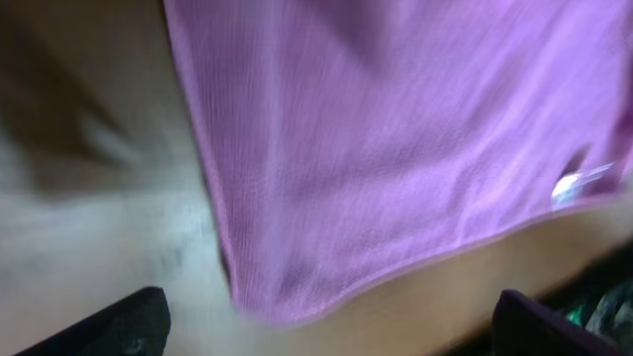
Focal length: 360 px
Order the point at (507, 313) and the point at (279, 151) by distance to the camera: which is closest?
the point at (507, 313)
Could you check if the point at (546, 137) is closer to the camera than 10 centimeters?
no
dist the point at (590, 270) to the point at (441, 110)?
31.7 centimeters
